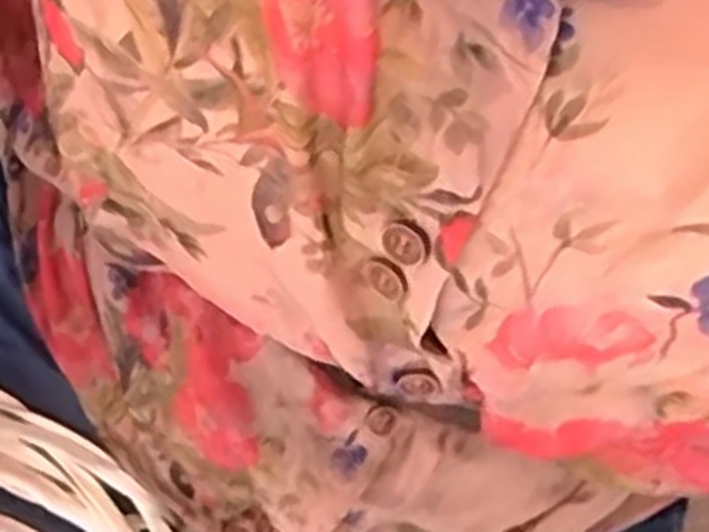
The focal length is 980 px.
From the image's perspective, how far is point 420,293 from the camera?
244mm

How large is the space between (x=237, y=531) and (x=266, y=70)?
241 mm

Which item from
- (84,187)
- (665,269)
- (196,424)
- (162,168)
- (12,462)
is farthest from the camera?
(12,462)

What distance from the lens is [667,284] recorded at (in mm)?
228

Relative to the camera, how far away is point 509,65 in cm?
20.9

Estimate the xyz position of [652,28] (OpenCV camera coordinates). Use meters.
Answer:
(0.051, -0.043, 0.198)

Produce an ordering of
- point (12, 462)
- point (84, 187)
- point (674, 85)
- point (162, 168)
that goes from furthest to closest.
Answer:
point (12, 462)
point (84, 187)
point (162, 168)
point (674, 85)

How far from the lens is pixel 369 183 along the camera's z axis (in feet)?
0.761

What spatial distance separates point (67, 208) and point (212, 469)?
116mm

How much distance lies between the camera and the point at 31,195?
410mm

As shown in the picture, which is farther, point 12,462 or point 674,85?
point 12,462

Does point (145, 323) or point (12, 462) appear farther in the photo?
point (12, 462)

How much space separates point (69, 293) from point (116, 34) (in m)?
0.186

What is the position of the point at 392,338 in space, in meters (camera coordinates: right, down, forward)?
(0.009, 0.021, 0.295)

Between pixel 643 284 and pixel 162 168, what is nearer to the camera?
pixel 643 284

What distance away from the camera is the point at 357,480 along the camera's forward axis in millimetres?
358

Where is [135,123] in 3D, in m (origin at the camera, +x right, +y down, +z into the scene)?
(-0.055, -0.036, 0.243)

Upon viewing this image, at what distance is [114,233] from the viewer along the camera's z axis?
307mm

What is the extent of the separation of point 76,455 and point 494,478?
0.170 meters

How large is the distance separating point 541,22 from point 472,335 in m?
0.082

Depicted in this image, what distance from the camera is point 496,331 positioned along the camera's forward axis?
0.249 meters

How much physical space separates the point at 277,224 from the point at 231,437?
12.7 centimetres

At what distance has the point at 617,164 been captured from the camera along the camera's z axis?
21.0cm
